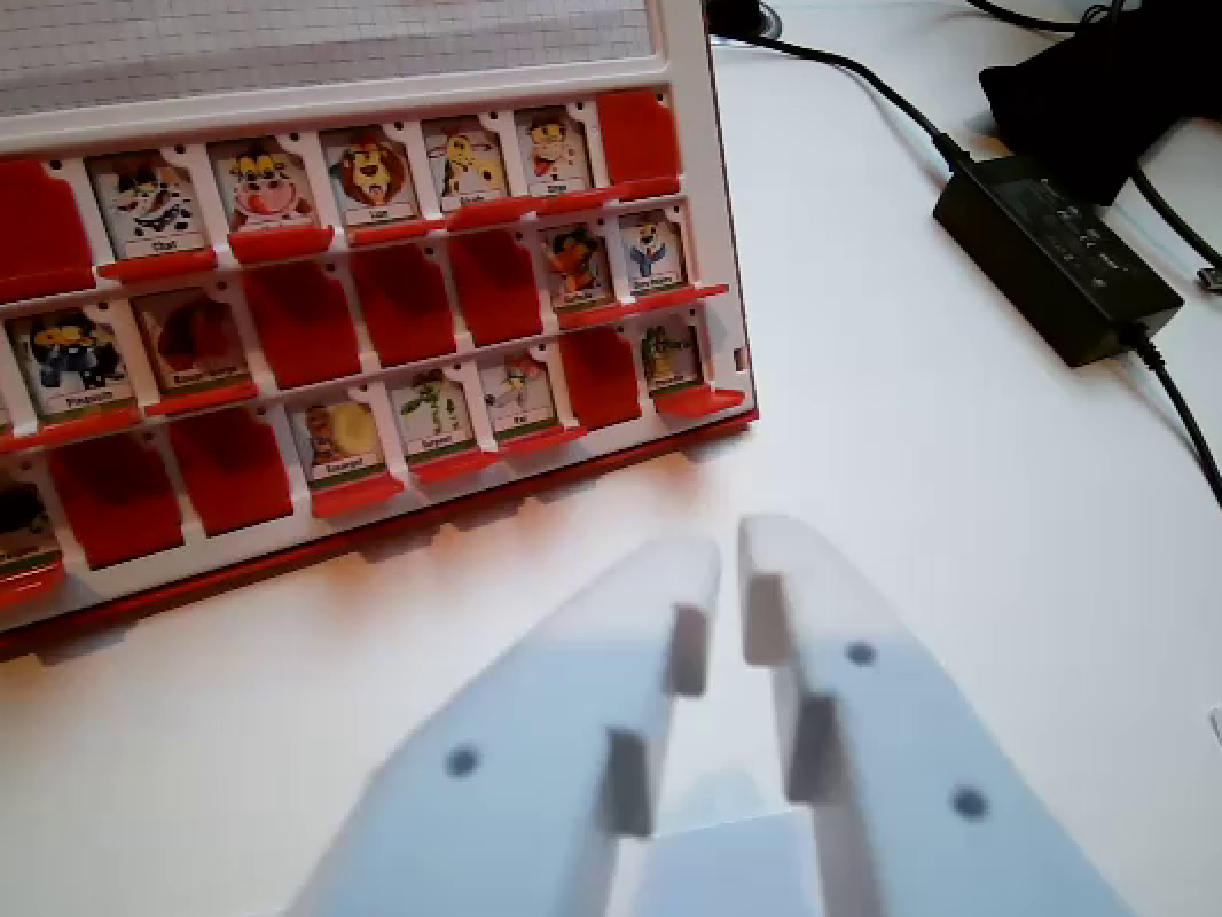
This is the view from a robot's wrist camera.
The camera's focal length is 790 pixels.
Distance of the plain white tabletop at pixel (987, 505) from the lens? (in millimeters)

Roughly 331 millimeters.

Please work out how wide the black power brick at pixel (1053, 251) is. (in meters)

That'd be about 0.062 meters.

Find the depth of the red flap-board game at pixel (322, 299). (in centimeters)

Somewhere near 25.0 centimeters.

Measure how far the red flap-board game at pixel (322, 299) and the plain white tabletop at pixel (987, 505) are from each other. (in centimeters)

26.5 centimeters or so.

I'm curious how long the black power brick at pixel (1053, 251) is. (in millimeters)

Looks like 124 millimeters.

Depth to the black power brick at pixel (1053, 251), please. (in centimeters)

Estimated at 38.7 centimeters.

